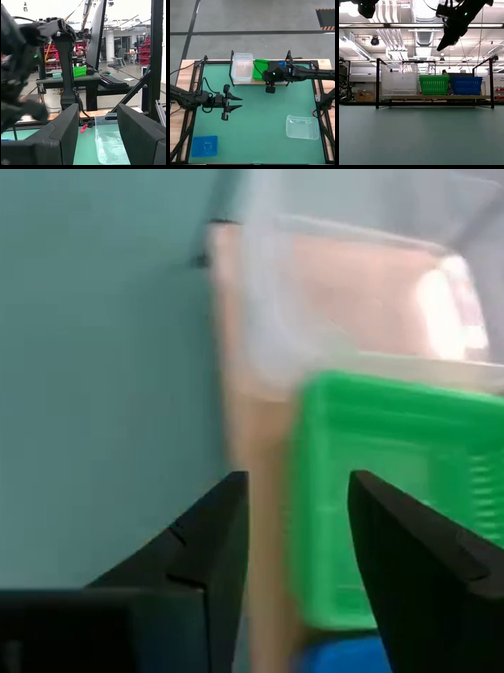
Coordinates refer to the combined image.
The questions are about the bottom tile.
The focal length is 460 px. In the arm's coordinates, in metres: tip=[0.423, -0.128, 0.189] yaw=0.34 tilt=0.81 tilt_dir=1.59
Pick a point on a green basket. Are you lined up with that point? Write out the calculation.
Green basket: at (437, 491)
Going straight down, the gripper lands at: (185, 564)
Error right in the image ≈ 0.153 m
Error up in the image ≈ 0.047 m
Image right, in the arm's axes = (cos(yaw), sin(yaw)) = (cos(0.34), sin(0.34)) = (0.943, 0.333)
Image up, in the arm's axes = (-sin(yaw), cos(yaw)) = (-0.333, 0.943)
Move = error right · image right + error up · image up = 0.153 · (0.943, 0.333) + 0.047 · (-0.333, 0.943) = (0.129, 0.095) m
Goal = tip + move = (0.423, -0.128) + (0.129, 0.095) = (0.552, -0.033) m
Length of the move = √(0.129² + 0.095²) = 0.160 m
Lined up (within 0.02 m)? 0.160 ≥ 0.02, so no
